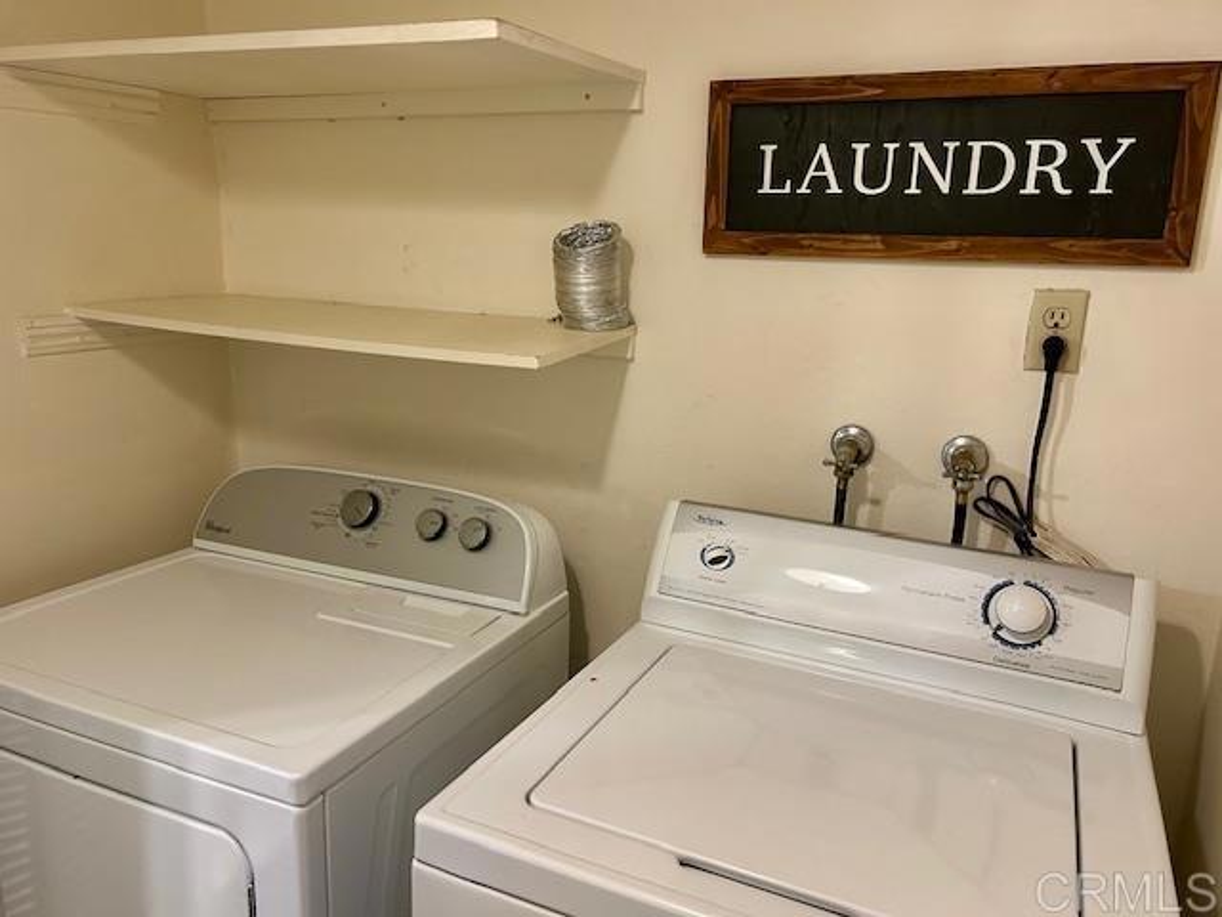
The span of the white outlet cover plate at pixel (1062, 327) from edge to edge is 0.08 m.
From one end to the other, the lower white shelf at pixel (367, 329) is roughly 0.85 m.
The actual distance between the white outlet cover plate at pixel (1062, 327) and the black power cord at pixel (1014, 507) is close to 0.26 m.
